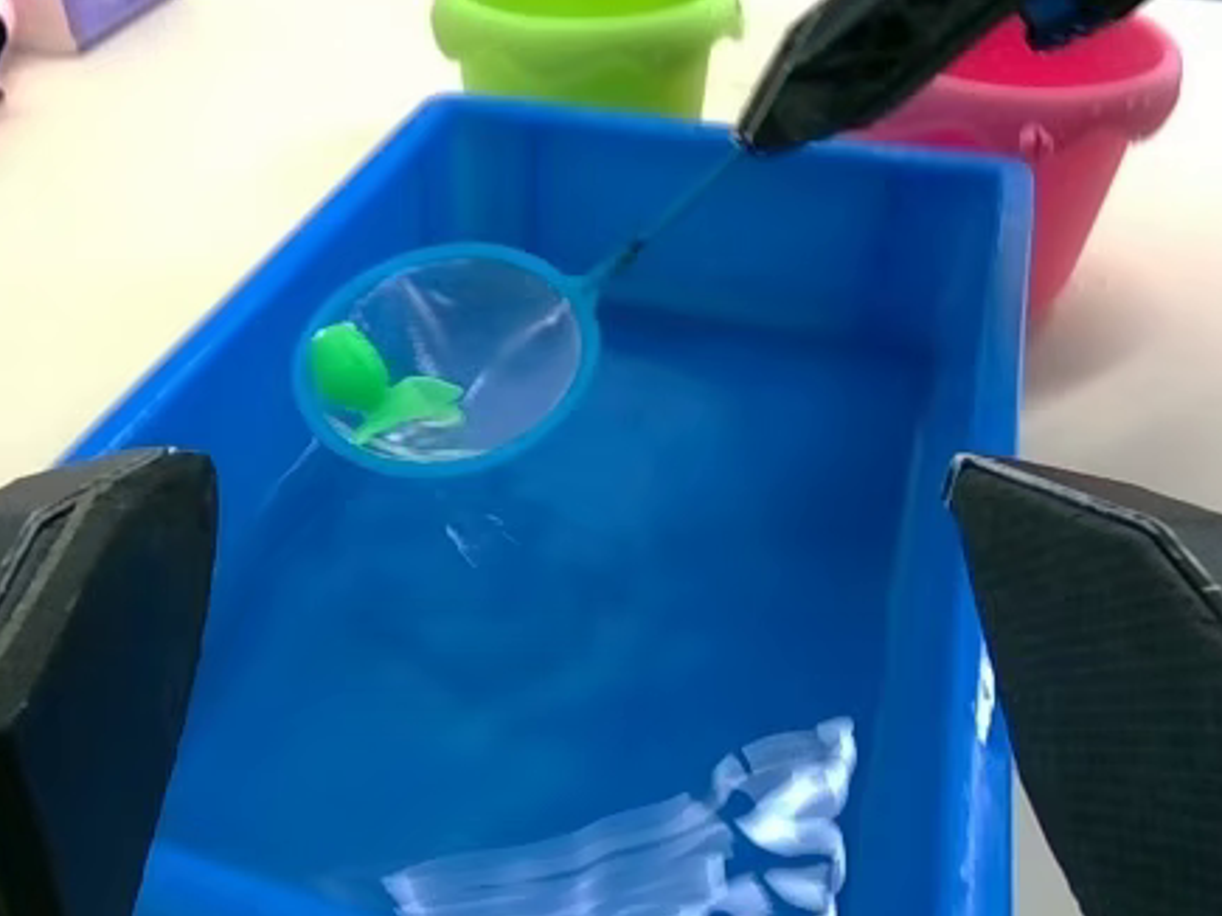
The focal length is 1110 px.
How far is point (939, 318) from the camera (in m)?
0.323
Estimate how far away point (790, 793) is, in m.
0.229
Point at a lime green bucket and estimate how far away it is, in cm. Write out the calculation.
Pixel: (554, 46)
Edges: (437, 1), (730, 36)
Size in the image = √((730 − 437)² + (36 − 1)²) = 295 px
True size ≈ 10.5 cm
Distance from the camera = focal length × true size ÷ size in the image = 1110 × 10.5 ÷ 295 = 39.5 cm
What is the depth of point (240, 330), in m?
0.255
